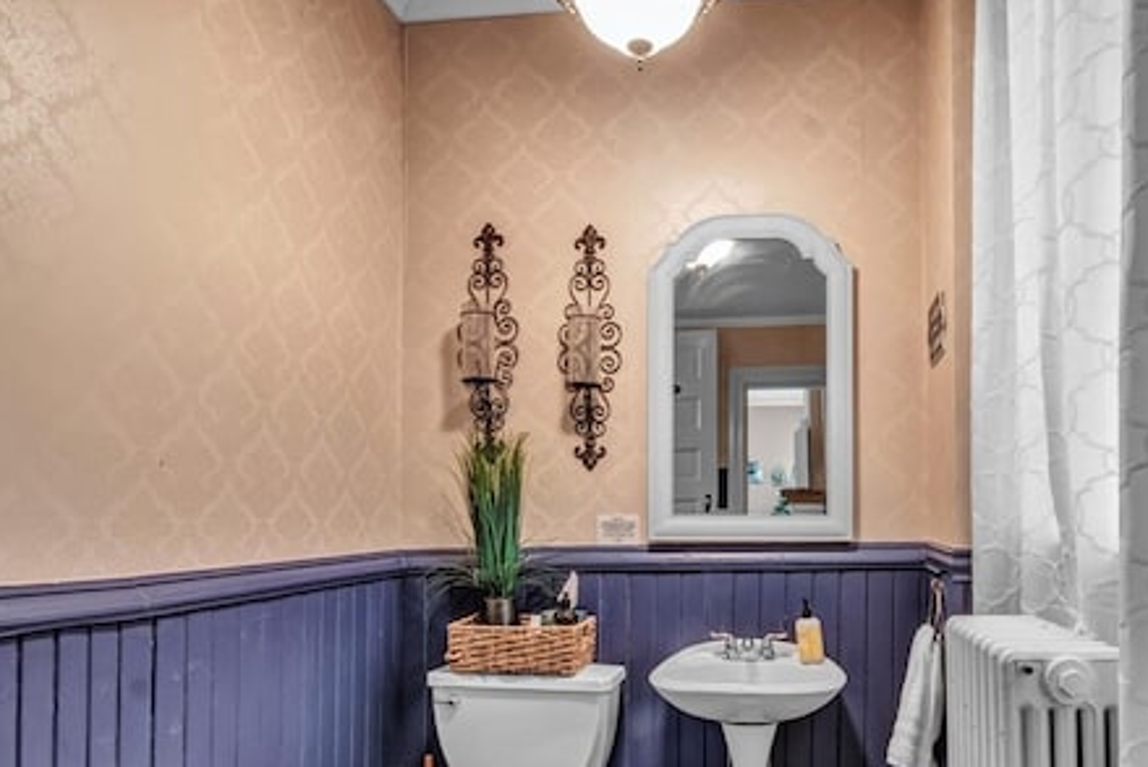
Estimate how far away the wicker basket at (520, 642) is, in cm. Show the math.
Endpoints: (446, 647), (596, 645)
Actual size ≈ 39.7 cm
Size in pixels = √((596 − 446)² + (647 − 645)²) = 150 px
Focal length ≈ 840 px
Depth = focal length × actual size / size in pixels = 840 × 39.7 / 150 = 222.3 cm
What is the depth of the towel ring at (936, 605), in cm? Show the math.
Endpoints: (938, 575), (938, 635)
Actual size ≈ 15.3 cm
Size in pixels = 635 − 575 = 60 px
Depth = focal length × actual size / size in pixels = 840 × 15.3 / 60 = 214.2 cm
